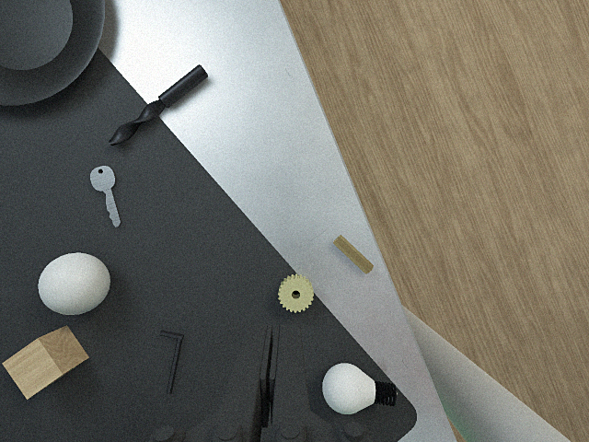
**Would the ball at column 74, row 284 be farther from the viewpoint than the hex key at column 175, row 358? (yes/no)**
No

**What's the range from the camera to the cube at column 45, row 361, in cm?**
Roughly 26.3cm

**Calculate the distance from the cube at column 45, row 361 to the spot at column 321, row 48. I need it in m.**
Roughly 1.073m

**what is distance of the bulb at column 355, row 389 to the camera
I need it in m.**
Roughly 0.259m

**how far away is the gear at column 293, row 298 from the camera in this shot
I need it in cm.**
Roughly 27.7cm

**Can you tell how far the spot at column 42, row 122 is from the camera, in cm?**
Roughly 29.7cm

